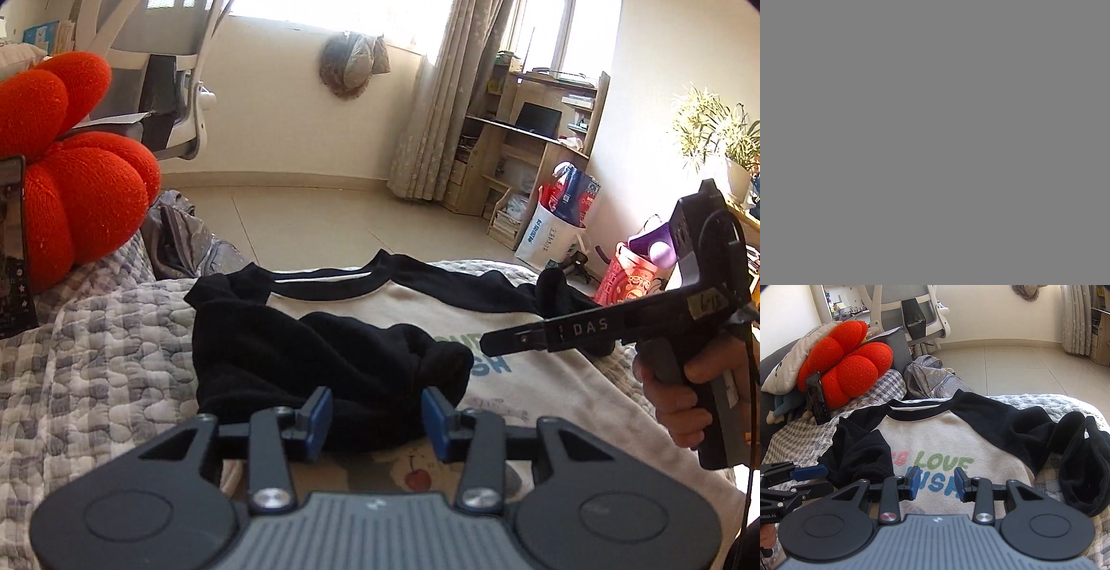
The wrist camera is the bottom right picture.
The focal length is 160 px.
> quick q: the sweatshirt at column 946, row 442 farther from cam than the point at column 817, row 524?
Yes.
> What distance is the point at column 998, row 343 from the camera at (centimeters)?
Somewhere near 174.1 centimeters.
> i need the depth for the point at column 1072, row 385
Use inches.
Looks like 35.5 inches.
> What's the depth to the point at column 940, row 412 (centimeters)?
Depth: 28.0 centimeters.
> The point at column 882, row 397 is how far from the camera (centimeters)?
It's about 53.7 centimeters away.
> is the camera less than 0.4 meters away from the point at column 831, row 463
Yes.
